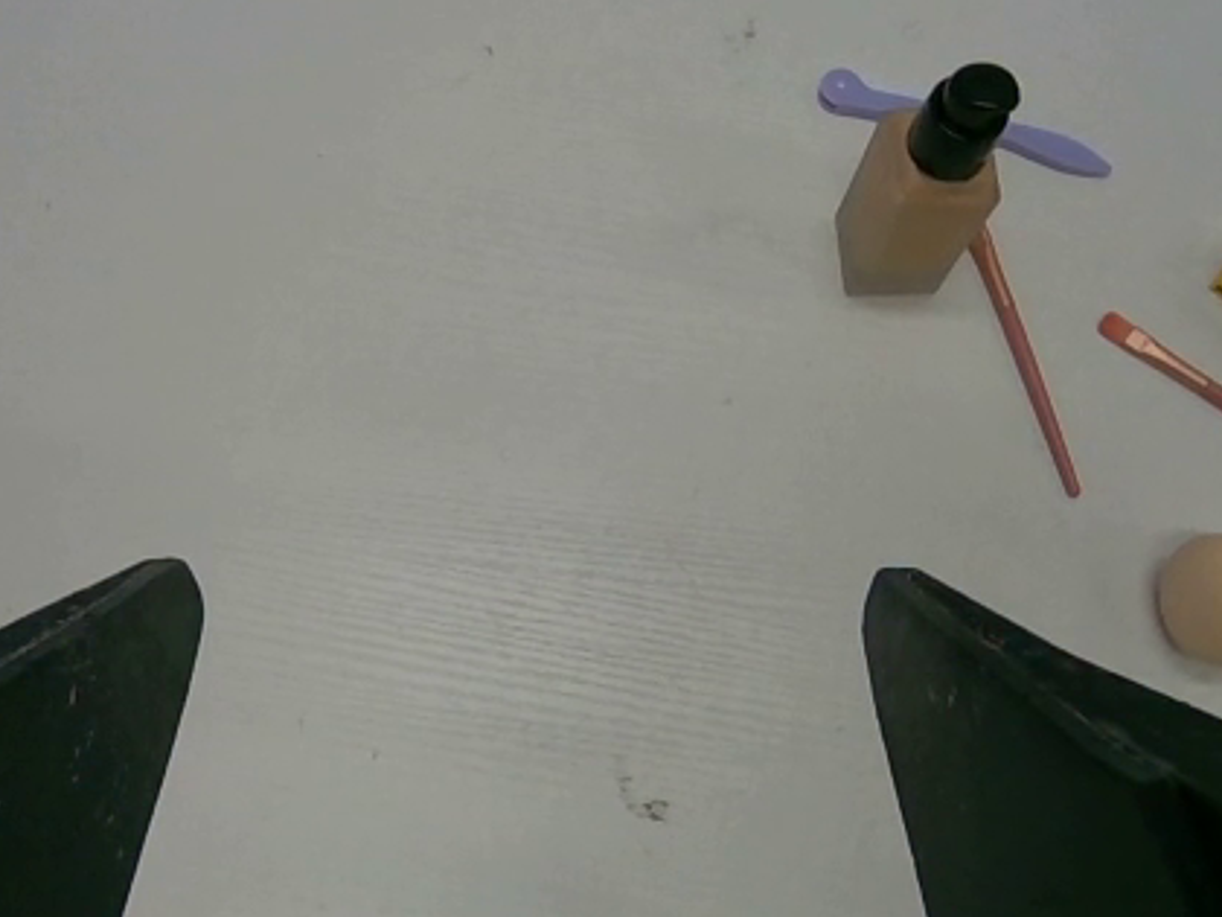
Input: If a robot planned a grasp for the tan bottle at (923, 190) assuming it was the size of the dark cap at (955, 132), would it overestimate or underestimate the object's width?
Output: Underestimate
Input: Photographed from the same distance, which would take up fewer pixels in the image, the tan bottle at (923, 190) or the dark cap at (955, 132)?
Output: The dark cap
